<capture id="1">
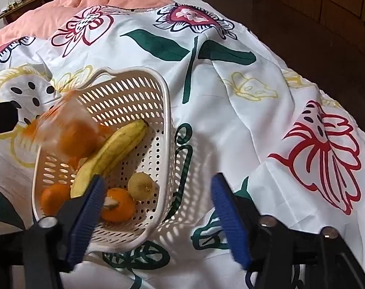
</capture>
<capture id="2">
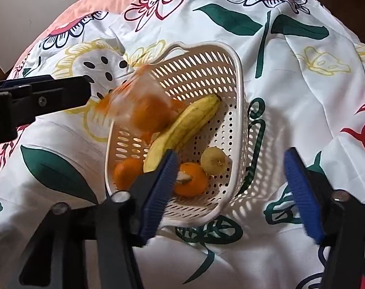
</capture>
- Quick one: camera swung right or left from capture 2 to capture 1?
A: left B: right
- B
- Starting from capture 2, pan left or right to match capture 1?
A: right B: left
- A
